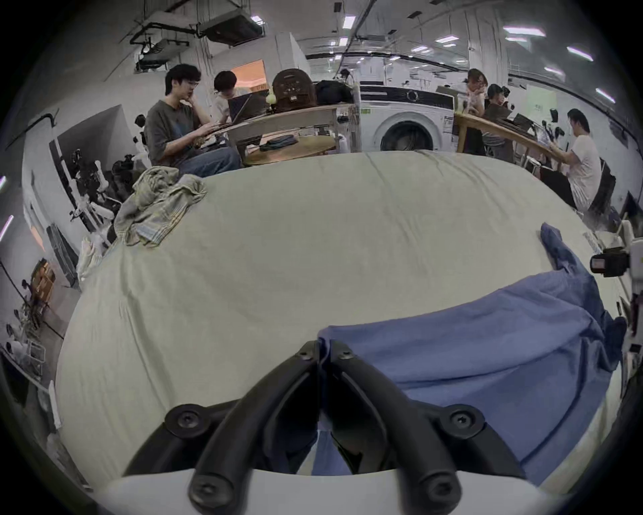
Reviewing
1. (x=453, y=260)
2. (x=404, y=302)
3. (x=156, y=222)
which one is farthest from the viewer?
(x=156, y=222)

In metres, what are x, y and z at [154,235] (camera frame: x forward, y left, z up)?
(0.354, 0.417, 0.057)

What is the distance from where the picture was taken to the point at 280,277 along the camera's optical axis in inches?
9.96

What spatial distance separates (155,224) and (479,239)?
725 mm

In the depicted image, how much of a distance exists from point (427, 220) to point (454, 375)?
0.258 meters

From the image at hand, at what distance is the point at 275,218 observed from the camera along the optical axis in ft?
1.162

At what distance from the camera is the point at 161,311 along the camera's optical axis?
0.224 metres

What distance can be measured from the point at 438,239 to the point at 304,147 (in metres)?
1.303

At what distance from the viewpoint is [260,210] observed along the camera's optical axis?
38.8 centimetres

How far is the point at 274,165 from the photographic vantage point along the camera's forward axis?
61.5 centimetres

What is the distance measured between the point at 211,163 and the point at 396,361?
1.257m

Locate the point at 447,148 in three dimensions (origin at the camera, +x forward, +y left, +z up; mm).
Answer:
(899, -788, 686)

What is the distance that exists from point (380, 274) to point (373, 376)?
0.580ft

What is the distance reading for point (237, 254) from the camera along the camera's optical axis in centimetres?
29.4

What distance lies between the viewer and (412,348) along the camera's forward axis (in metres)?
0.148

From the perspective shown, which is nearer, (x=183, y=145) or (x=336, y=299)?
(x=336, y=299)

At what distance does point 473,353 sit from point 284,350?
0.195 m

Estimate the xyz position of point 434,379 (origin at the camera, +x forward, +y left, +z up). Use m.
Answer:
(0.126, -0.099, -0.106)

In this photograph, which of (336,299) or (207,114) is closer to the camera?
(336,299)

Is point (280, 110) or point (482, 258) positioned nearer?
point (482, 258)

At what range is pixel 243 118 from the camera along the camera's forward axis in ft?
2.906

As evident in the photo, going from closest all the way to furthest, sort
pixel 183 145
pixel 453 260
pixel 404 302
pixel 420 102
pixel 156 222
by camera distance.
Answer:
pixel 404 302 < pixel 453 260 < pixel 156 222 < pixel 420 102 < pixel 183 145

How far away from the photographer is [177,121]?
0.781 meters
